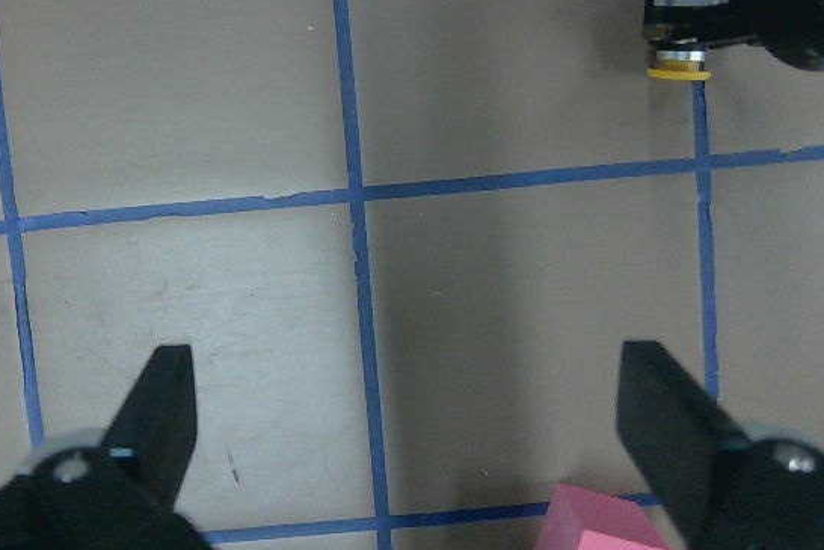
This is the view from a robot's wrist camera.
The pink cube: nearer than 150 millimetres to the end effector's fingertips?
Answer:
no
